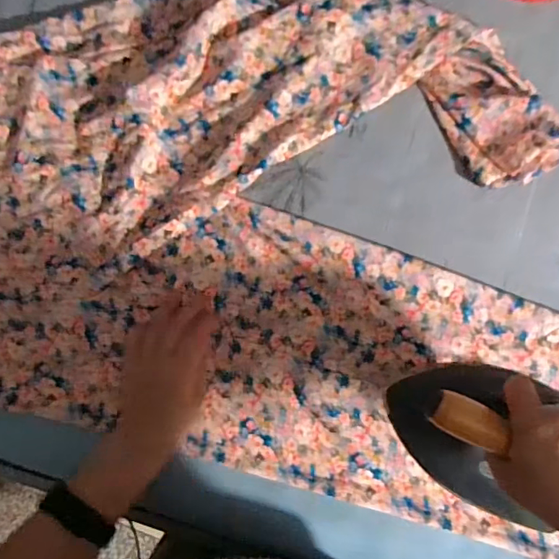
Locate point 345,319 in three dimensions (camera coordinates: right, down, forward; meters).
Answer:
(0.065, 0.044, 0.491)

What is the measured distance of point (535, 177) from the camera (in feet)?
1.665

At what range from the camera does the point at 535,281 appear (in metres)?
0.501

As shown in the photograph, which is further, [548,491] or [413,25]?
[413,25]

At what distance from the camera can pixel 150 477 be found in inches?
16.93

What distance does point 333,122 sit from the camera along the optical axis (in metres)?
0.512

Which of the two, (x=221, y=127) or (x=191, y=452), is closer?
(x=191, y=452)

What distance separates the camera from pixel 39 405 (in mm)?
479

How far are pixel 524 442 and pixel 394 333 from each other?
0.157 meters

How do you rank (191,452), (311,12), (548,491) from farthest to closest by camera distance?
1. (311,12)
2. (191,452)
3. (548,491)

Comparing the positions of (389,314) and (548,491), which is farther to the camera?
(389,314)

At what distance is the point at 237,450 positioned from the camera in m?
0.473

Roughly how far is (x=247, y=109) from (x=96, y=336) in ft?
0.923

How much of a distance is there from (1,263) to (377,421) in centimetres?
42.6

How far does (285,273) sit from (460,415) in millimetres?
215

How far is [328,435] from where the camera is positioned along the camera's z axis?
475 mm

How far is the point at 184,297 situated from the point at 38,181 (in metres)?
0.194

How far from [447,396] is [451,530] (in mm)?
171

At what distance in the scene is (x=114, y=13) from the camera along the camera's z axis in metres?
0.537

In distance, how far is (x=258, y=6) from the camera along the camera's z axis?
0.518 meters

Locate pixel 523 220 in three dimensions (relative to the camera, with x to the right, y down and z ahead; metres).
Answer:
(0.241, -0.054, 0.510)

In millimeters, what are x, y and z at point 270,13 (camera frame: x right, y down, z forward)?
(-13, -262, 522)

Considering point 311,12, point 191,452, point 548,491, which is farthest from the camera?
point 311,12
